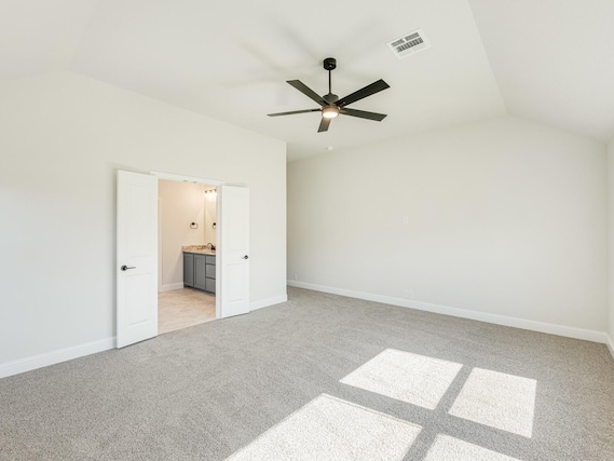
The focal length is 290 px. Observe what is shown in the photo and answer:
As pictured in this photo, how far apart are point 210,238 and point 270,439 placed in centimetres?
598

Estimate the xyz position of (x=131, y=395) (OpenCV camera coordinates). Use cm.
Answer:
(-148, 139, 248)

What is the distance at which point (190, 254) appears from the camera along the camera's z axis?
666 centimetres

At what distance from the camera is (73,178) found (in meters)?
3.23

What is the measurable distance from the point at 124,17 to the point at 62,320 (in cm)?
302

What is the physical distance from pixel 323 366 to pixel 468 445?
4.65 ft

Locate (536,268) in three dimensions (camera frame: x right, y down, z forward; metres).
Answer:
(3.19, 0.52, 4.04)

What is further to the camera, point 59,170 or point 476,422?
point 59,170

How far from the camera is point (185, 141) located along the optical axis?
419 cm

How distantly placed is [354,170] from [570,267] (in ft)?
12.3

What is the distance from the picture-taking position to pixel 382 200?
5612 millimetres

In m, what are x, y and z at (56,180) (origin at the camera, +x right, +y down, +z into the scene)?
(-2.66, -0.53, 3.13)

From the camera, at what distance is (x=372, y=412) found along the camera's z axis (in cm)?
224

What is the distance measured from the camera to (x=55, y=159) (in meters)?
3.12

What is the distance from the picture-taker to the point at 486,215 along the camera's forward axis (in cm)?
443

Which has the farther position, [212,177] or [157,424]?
[212,177]

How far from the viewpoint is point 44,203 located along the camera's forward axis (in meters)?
3.05

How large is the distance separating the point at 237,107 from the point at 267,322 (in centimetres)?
314

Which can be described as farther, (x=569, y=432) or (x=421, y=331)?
(x=421, y=331)

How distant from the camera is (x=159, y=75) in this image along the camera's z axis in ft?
10.7

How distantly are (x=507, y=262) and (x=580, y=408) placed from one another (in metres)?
2.32

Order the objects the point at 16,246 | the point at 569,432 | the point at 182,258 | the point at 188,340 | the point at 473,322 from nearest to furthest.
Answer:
the point at 569,432 < the point at 16,246 < the point at 188,340 < the point at 473,322 < the point at 182,258

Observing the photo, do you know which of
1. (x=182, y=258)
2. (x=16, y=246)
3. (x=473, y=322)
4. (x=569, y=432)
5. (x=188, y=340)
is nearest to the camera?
(x=569, y=432)
